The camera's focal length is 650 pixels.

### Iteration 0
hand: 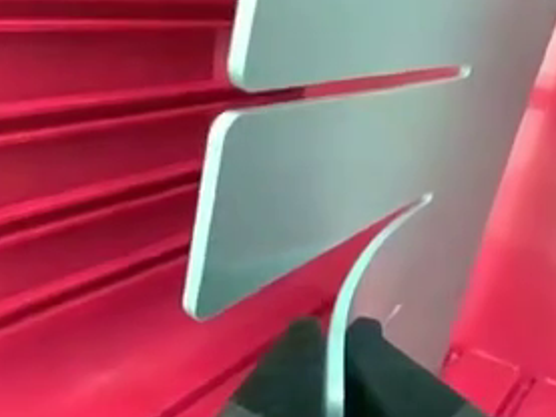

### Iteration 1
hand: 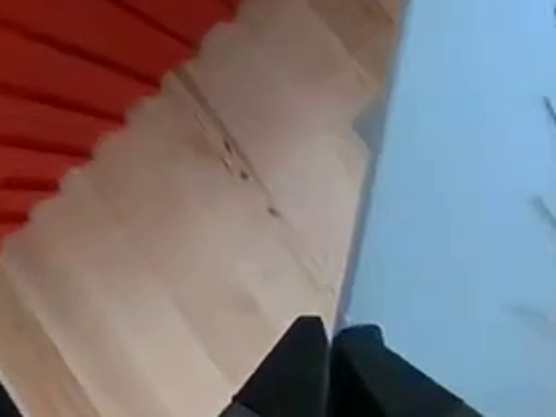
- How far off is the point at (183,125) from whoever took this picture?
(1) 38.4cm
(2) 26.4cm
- 1
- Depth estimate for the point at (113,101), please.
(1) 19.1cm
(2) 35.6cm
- 2
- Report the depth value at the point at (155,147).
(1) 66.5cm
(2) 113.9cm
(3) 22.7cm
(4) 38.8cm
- 4
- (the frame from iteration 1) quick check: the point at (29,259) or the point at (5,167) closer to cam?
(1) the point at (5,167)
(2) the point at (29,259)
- 1
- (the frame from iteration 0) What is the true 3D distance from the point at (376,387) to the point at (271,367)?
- 1.4cm.
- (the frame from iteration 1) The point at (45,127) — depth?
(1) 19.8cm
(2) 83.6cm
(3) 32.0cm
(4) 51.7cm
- 3
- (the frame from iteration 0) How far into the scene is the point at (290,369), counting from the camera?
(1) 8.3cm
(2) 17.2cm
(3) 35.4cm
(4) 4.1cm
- 1
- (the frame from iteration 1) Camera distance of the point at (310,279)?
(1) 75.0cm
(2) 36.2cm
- 2
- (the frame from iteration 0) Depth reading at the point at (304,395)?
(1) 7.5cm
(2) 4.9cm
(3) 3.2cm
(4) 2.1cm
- 1
